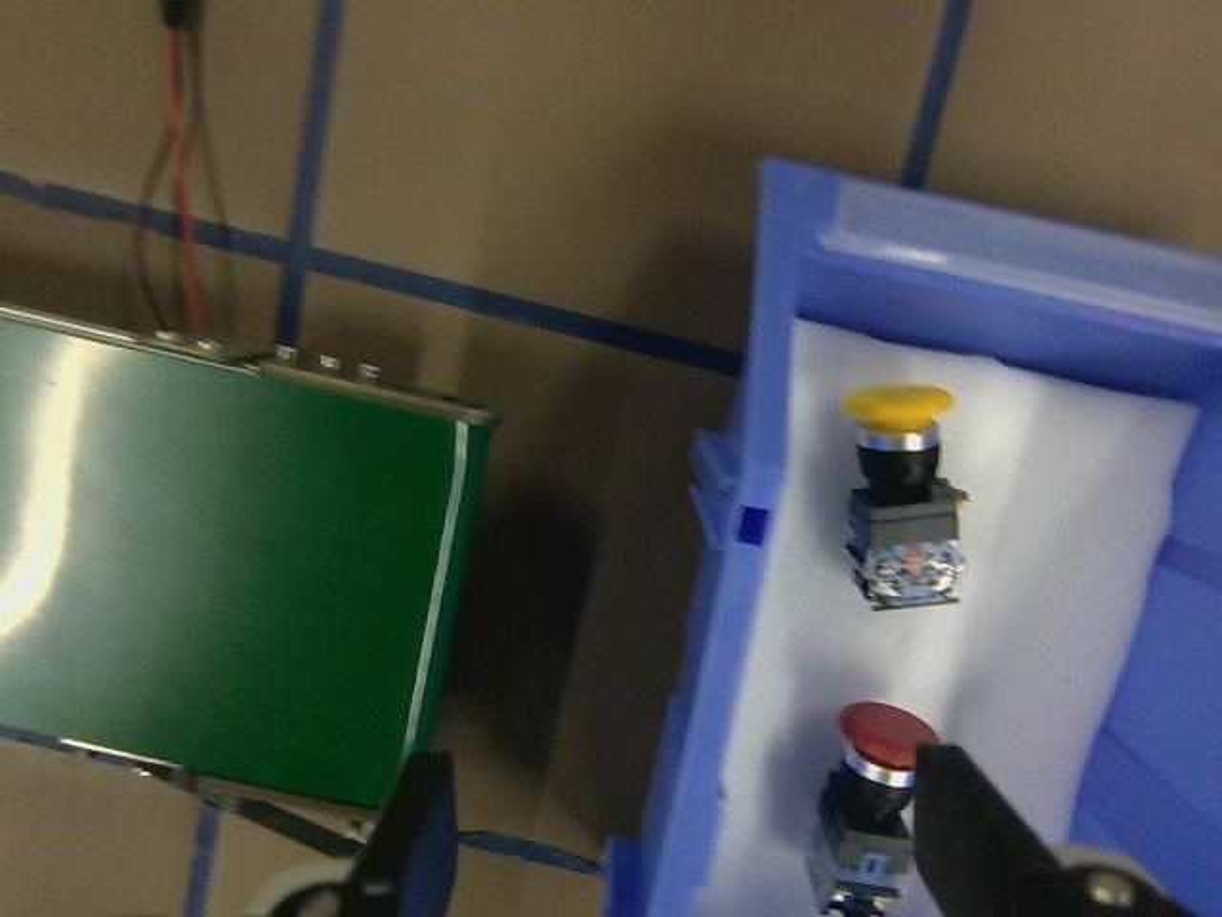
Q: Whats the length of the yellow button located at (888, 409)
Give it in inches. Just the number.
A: 1.5
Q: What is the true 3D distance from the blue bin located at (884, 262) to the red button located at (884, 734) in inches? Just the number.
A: 7.0
